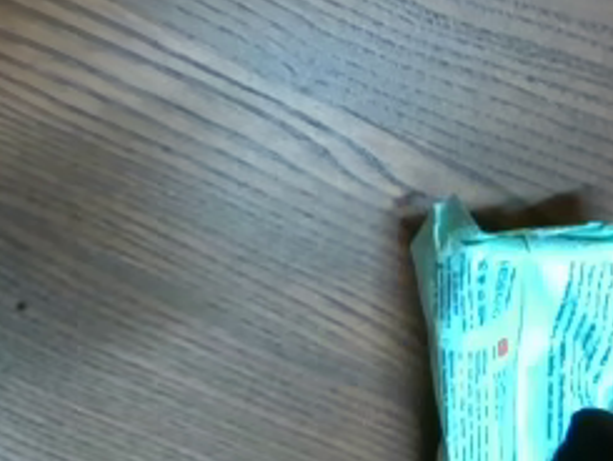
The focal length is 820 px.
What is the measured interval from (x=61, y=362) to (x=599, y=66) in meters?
0.198

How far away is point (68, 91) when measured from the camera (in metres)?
0.236

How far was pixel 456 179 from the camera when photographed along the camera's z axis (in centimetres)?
27.5

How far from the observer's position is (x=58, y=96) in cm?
23.6

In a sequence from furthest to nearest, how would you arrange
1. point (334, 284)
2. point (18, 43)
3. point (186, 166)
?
point (334, 284) > point (186, 166) > point (18, 43)

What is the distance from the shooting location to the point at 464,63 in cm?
26.8

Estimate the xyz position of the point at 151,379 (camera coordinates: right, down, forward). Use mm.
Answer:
(-50, 48, 262)

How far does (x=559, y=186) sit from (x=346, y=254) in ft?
0.244

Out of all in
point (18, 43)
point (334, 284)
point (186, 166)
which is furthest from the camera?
point (334, 284)

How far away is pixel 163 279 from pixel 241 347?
0.034 metres

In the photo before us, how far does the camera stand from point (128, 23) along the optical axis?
237mm

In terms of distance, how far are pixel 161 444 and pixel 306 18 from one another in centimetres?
14.4

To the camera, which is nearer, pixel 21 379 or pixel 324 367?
pixel 21 379

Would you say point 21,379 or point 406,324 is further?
point 406,324

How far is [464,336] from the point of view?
256 millimetres

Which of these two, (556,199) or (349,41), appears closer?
(349,41)

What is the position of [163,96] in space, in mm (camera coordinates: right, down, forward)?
(-44, -41, 244)

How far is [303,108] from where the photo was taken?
0.842ft

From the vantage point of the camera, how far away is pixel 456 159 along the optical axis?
0.897 ft

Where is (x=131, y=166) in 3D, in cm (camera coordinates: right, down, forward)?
(-5.4, -2.0, 24.6)

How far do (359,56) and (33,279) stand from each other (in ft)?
0.404

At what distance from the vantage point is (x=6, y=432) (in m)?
0.253

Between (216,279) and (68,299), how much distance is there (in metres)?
0.047
